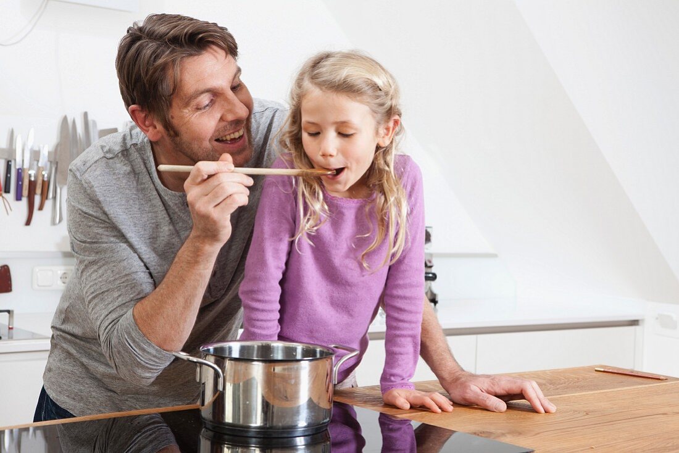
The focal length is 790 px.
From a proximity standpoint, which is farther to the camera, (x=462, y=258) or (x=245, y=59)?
(x=462, y=258)

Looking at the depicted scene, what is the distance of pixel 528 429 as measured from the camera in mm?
1019

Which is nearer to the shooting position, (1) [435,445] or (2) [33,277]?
(1) [435,445]

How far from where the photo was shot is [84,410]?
4.96ft

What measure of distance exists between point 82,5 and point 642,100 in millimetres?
1842

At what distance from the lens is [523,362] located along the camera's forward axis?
281cm

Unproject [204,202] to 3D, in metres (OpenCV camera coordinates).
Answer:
(-0.19, -0.03, 1.12)

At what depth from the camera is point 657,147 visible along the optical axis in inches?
103

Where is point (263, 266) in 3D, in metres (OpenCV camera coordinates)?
(-0.12, 0.06, 1.25)

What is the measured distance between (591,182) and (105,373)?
1.92 metres

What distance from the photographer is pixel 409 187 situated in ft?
4.46

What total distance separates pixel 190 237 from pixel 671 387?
832 millimetres

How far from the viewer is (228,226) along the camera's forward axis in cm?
116

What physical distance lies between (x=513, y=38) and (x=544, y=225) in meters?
0.93

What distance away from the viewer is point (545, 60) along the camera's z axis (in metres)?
2.51

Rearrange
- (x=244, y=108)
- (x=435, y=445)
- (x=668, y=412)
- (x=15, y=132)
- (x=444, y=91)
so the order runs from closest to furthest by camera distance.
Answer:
(x=435, y=445) < (x=668, y=412) < (x=244, y=108) < (x=15, y=132) < (x=444, y=91)

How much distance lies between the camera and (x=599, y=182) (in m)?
2.76

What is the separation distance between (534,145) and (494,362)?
0.79m

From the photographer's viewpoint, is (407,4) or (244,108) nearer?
(244,108)

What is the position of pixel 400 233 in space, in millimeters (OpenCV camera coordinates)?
(100, 12, 1289)

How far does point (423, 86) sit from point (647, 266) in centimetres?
108

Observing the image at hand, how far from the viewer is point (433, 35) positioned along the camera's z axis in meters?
2.79

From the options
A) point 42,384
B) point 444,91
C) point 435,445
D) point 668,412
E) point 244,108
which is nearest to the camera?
point 435,445
